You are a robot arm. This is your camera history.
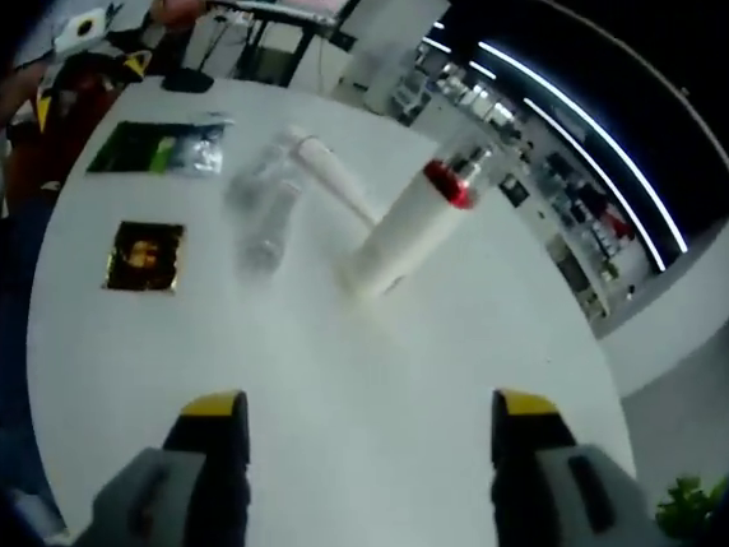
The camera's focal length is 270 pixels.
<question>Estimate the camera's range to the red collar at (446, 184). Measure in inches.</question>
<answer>The camera sees the red collar at (446, 184) at a depth of 6.1 in.</answer>
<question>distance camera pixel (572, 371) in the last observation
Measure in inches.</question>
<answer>Pixel (572, 371) in the last observation appears at a camera distance of 15.8 in.</answer>
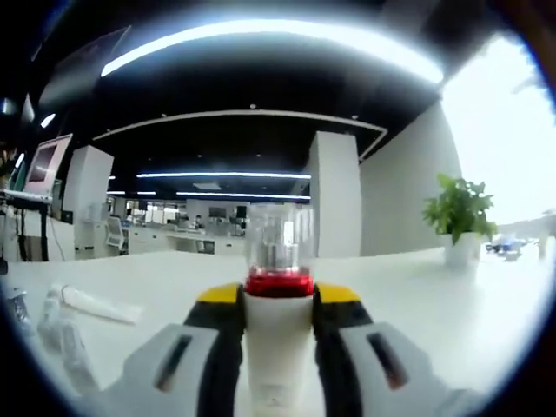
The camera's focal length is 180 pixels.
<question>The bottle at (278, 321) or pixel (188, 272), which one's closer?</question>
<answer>Of pixel (188, 272) and the bottle at (278, 321), the one in front from the camera's view is the bottle at (278, 321).</answer>
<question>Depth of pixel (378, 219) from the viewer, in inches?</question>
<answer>The distance between the camera and pixel (378, 219) comes out to 115.5 in.</answer>
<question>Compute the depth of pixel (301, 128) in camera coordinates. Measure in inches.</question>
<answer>As far as I can tell, pixel (301, 128) is 113.0 in from the camera.</answer>
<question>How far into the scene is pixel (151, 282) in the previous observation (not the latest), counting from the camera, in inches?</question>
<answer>From the lens, pixel (151, 282) in the previous observation (not the latest) is about 5.6 in away.</answer>
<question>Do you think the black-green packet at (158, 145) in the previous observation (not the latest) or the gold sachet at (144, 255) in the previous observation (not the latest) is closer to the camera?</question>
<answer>Between the black-green packet at (158, 145) in the previous observation (not the latest) and the gold sachet at (144, 255) in the previous observation (not the latest), the one closer to the camera is the gold sachet.</answer>
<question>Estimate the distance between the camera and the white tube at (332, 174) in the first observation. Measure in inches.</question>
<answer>Along the camera's viewing axis, the white tube at (332, 174) in the first observation is 12.3 in out.</answer>
